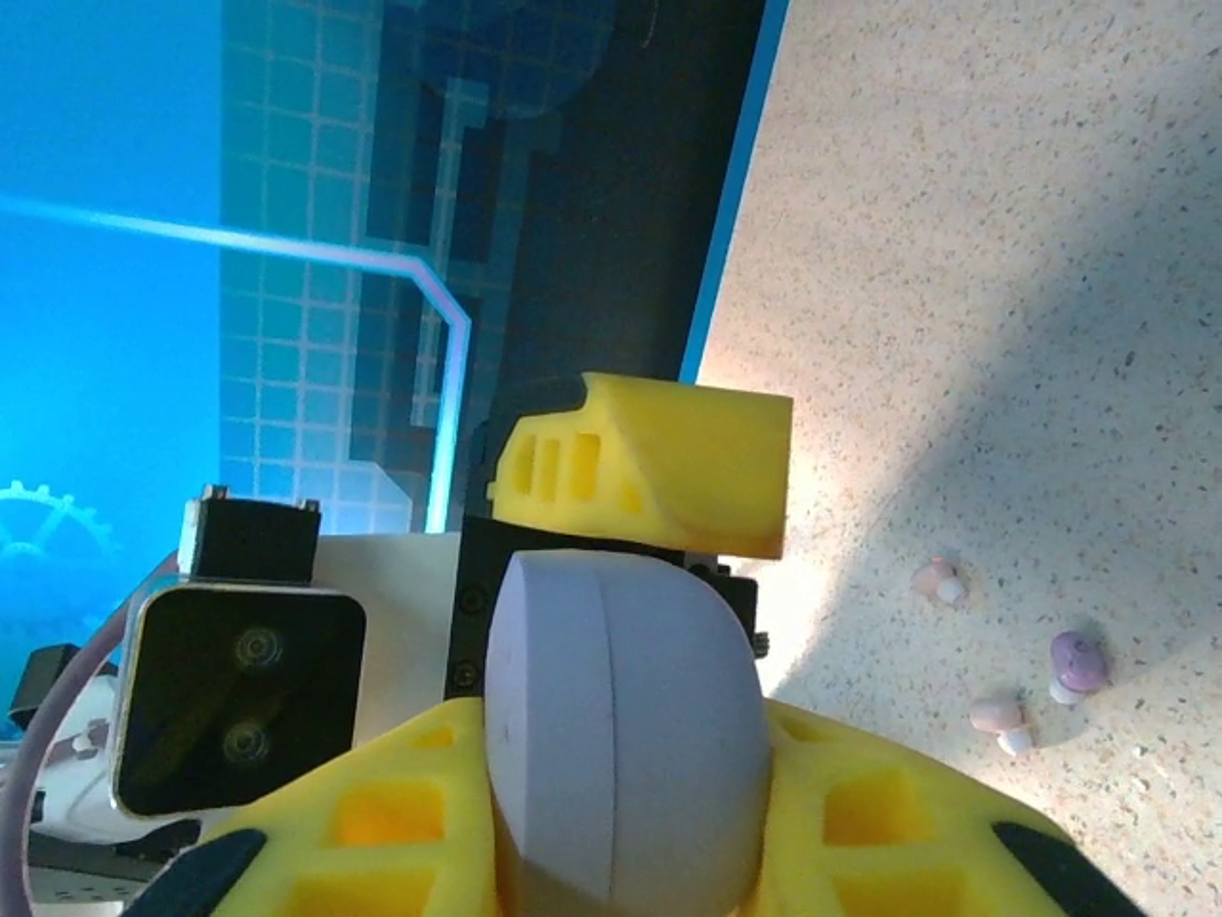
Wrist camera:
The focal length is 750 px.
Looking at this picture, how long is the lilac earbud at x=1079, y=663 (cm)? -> 3 centimetres
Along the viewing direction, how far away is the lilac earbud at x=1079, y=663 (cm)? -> 27 centimetres
